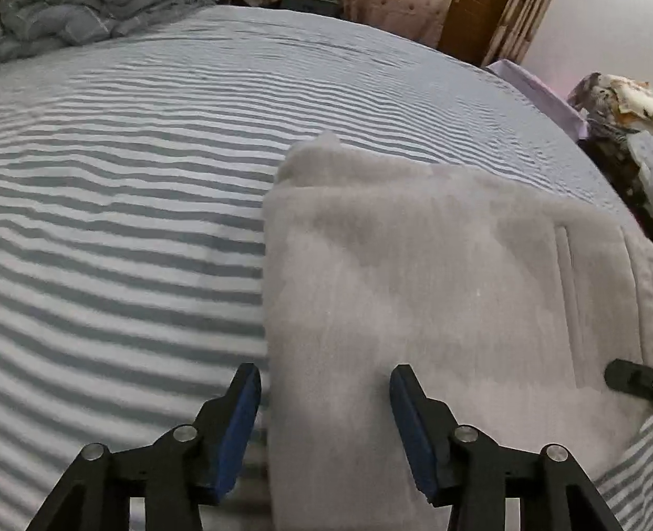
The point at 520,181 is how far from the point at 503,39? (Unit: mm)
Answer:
3359 millimeters
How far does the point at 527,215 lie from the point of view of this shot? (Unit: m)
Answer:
0.192 meters
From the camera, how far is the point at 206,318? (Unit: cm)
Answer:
15.7 centimeters
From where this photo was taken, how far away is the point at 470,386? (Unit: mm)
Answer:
139 millimeters
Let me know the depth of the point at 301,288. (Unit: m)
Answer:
0.147 meters
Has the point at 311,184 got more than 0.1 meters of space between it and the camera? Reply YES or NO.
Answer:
YES
